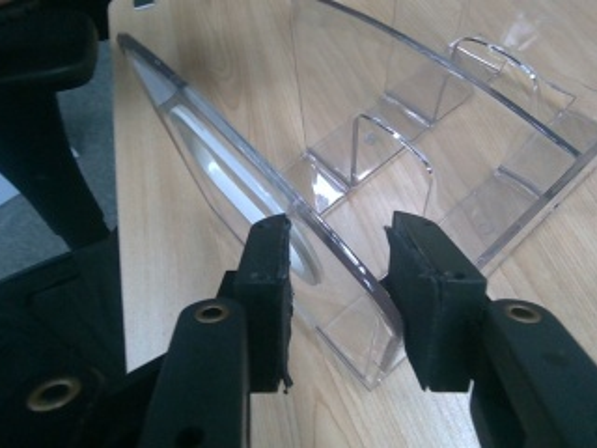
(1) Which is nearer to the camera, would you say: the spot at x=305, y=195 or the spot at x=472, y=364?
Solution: spot at x=472, y=364
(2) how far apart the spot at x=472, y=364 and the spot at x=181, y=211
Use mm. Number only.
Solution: 235
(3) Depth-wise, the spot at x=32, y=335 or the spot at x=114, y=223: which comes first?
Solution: spot at x=32, y=335
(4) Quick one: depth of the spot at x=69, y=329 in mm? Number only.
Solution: 339
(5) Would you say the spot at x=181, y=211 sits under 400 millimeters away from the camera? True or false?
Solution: True
